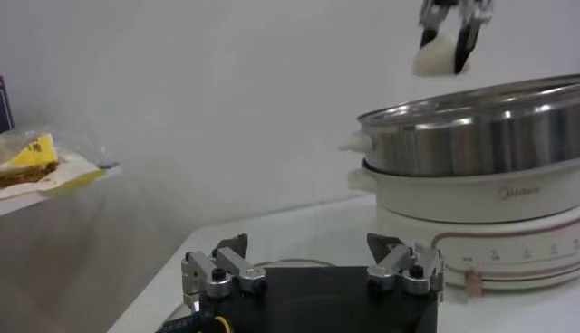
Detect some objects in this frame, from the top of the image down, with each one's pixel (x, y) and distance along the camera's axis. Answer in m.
- stainless steel steamer pot: [526, 125], 0.290 m
- yellow food package: [41, 151], 0.503 m
- white electric cooker: [488, 178], 0.307 m

